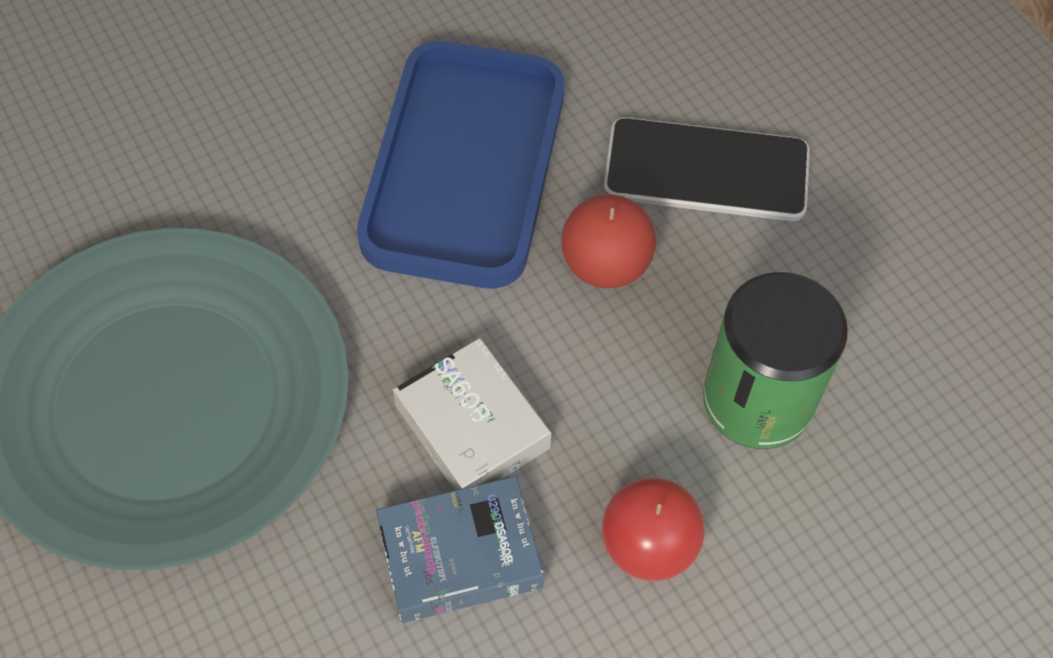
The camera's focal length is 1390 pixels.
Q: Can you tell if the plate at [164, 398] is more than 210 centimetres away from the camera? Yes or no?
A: no
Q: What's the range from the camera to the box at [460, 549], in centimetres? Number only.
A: 84.5
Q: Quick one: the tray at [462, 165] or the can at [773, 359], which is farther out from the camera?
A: tray
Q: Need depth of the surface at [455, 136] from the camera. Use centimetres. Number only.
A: 101.9
